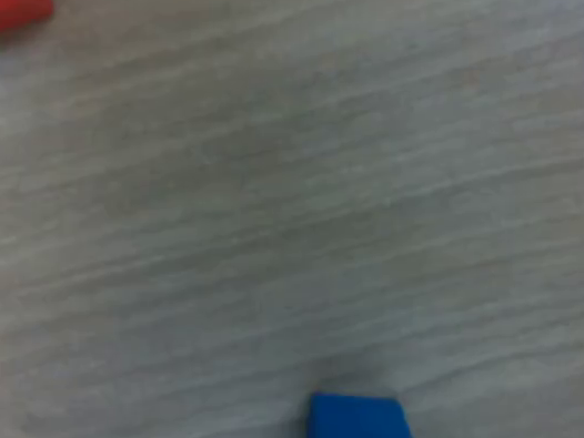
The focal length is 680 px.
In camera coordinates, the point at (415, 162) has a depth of 18.1 centimeters.
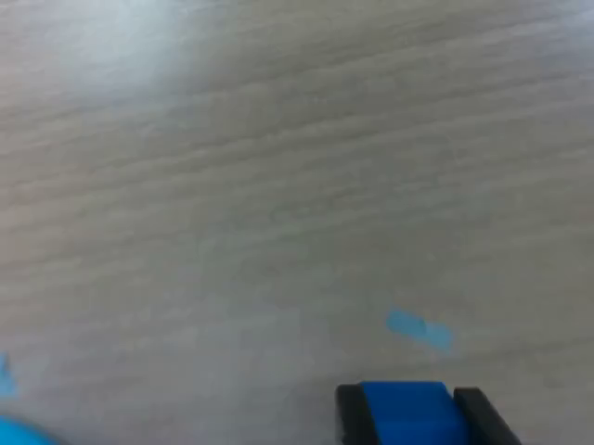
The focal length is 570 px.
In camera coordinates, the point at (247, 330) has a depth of 19.7 centimeters.
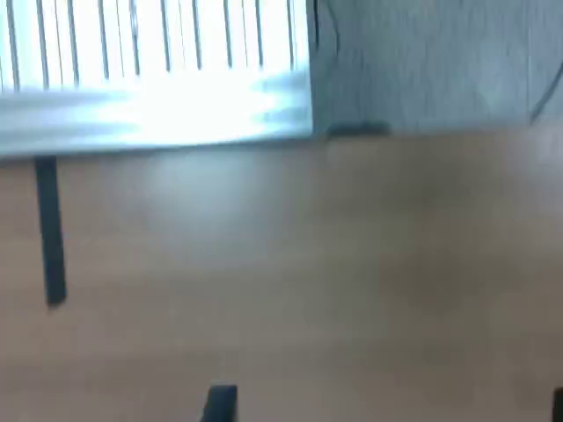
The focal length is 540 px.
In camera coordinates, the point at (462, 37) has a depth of 116.9 centimeters.
